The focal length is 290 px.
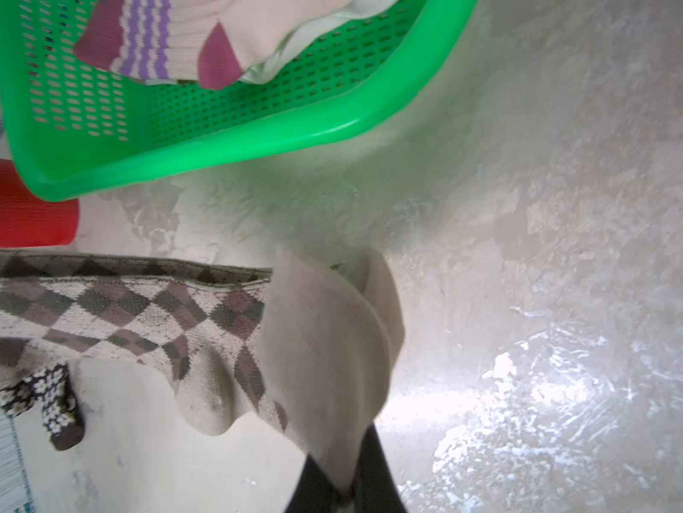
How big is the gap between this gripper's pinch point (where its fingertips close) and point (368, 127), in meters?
0.105

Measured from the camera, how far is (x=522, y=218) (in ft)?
0.580

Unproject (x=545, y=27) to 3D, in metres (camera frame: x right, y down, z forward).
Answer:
(0.117, -0.122, 0.163)

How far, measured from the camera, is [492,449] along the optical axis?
196 millimetres

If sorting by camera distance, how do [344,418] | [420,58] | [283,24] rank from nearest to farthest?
[344,418], [420,58], [283,24]

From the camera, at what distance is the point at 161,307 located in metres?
0.158

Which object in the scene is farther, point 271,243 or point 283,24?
point 271,243

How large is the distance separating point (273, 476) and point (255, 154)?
0.946ft

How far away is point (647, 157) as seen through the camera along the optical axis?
0.150 meters

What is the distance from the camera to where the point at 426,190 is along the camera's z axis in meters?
0.200

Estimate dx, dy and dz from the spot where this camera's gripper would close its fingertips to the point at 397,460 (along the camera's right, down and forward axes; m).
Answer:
(0.043, 0.100, 0.132)

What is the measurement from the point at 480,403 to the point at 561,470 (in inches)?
2.18

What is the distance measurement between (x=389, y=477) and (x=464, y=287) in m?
0.152

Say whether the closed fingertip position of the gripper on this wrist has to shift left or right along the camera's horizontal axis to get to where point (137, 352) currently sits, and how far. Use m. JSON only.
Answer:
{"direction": "left", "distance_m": 0.122}

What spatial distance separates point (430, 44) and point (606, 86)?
122 mm

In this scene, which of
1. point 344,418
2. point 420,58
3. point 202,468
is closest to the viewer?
point 344,418

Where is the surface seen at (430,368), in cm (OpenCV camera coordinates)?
(6.5, 7.6, 21.0)

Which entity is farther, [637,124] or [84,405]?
[84,405]

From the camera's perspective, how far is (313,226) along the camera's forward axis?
24.2 centimetres

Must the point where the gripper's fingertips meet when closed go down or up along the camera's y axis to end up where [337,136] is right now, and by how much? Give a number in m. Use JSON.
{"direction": "up", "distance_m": 0.099}

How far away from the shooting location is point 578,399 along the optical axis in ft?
0.566

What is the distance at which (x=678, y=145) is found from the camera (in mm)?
144

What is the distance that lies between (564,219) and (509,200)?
31 millimetres

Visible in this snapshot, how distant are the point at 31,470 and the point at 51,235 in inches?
19.69

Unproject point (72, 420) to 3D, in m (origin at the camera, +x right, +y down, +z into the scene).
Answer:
(-0.403, 0.228, 0.435)

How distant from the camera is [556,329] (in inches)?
6.86

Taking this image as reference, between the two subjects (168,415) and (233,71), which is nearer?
(233,71)
